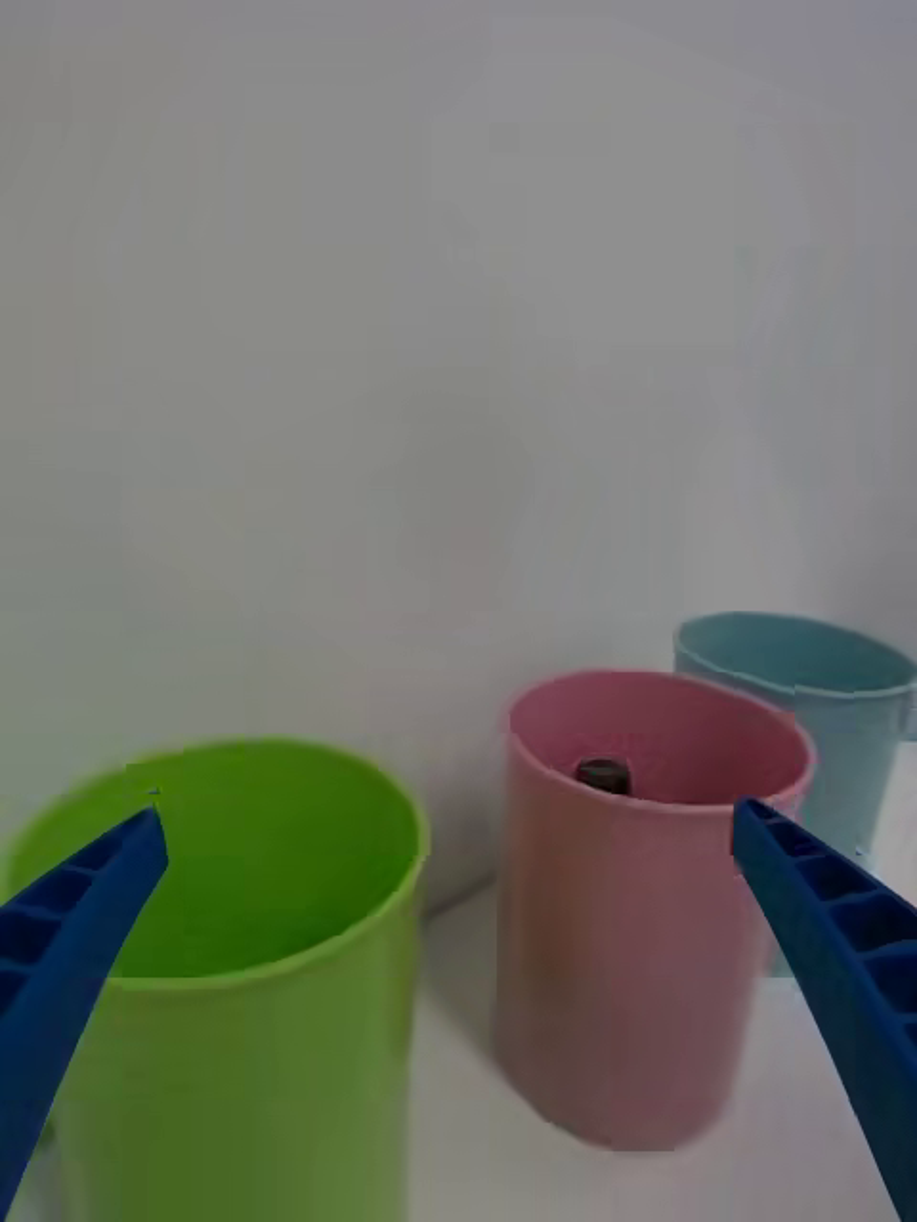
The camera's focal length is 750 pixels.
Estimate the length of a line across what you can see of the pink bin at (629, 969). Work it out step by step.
Physical span ≈ 26.4 cm
Edge pixels: (639, 1147), (665, 675)
Span in the image = √((665 − 639)² + (1147 − 675)²) = 473 px
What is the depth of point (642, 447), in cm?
59.3
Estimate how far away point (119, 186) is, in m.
0.311
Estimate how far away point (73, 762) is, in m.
0.361
